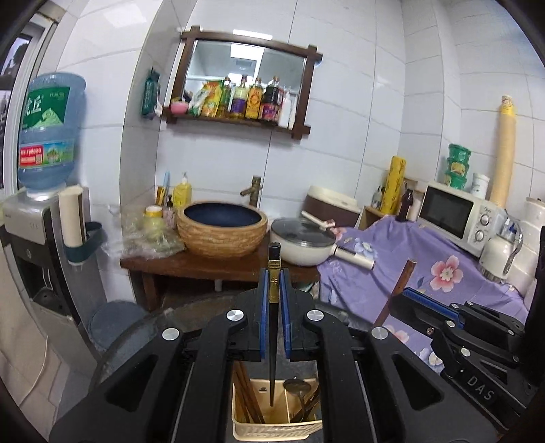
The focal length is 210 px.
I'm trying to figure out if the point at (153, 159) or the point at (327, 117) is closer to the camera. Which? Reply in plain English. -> The point at (153, 159), I think.
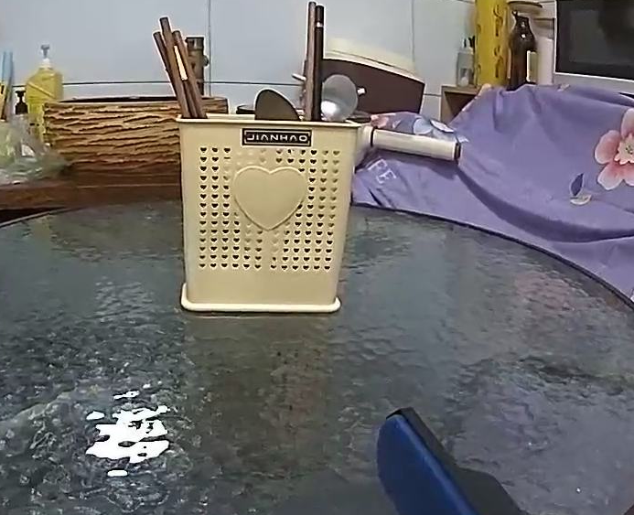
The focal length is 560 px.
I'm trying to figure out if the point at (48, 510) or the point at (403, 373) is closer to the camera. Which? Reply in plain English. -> The point at (48, 510), I think.
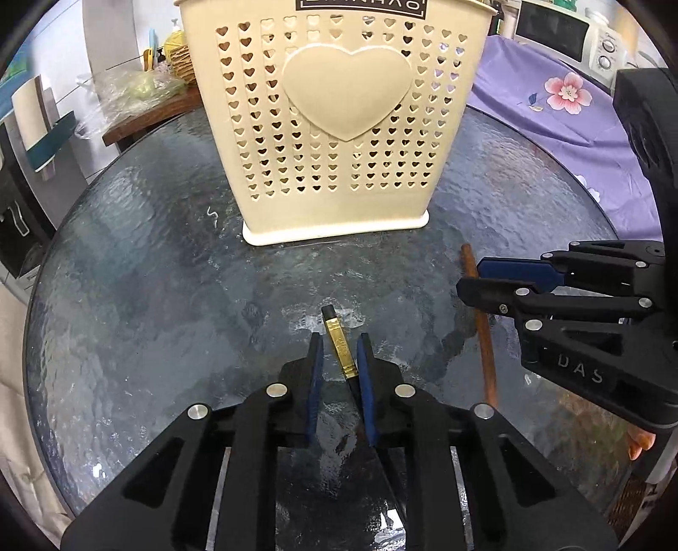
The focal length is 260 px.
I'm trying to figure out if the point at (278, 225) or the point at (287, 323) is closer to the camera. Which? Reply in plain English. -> The point at (287, 323), I think.
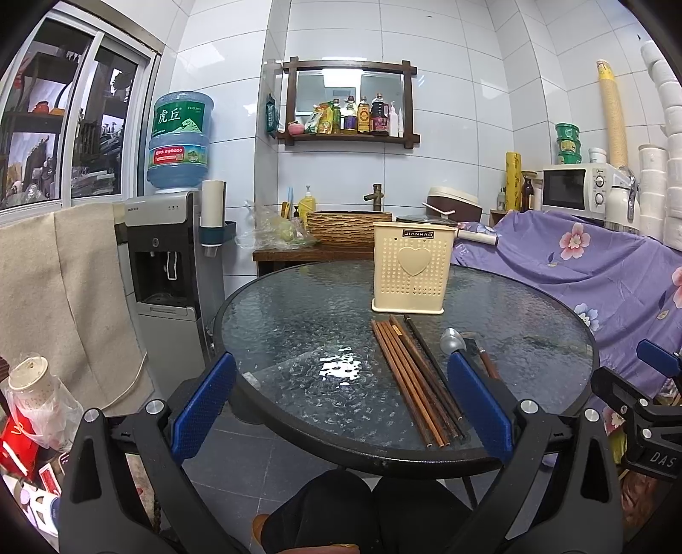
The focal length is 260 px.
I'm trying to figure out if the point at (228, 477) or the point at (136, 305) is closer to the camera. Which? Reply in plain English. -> The point at (228, 477), I think.
